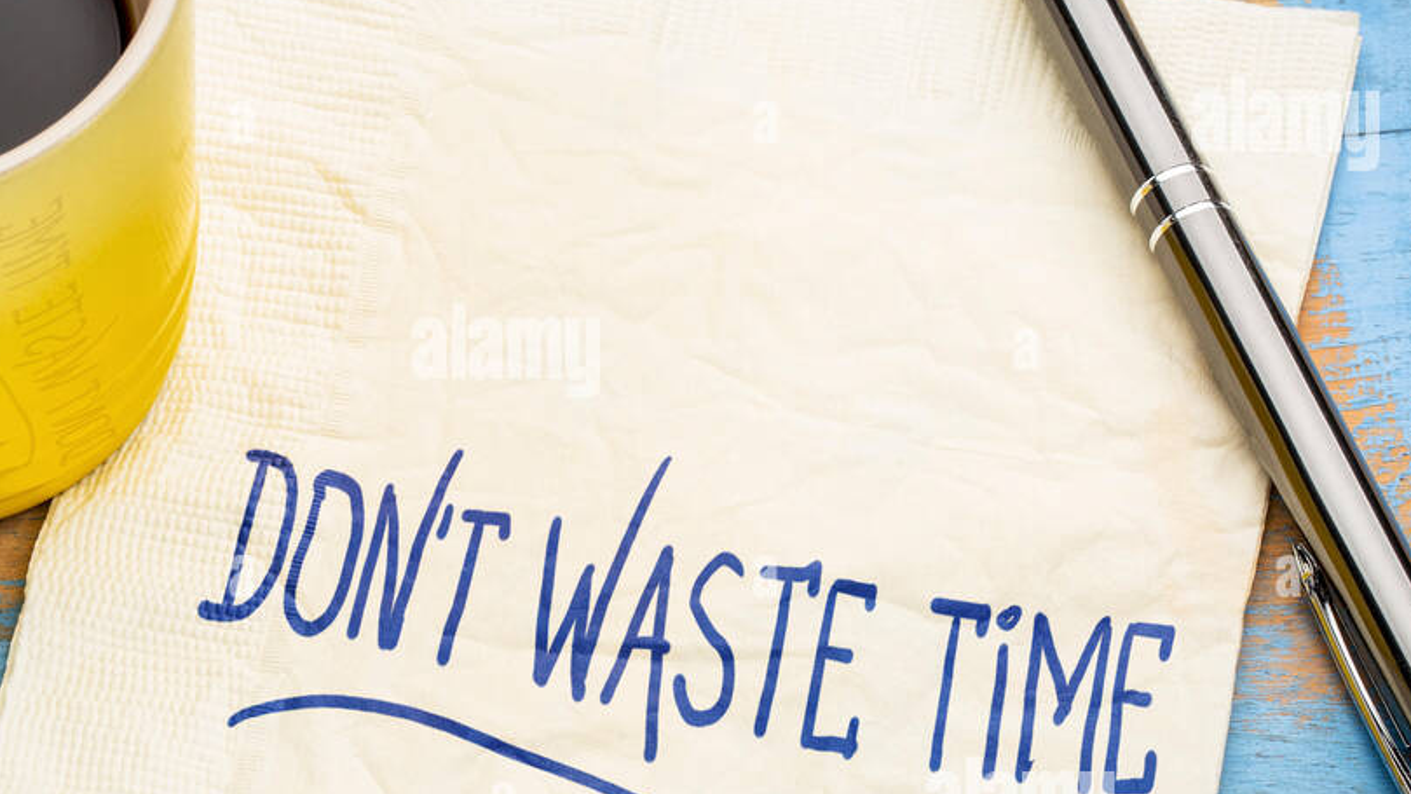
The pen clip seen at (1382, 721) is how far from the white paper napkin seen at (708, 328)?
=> Around 8.9 centimeters.
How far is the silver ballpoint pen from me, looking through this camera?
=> The silver ballpoint pen sits about 29.5 centimeters away.
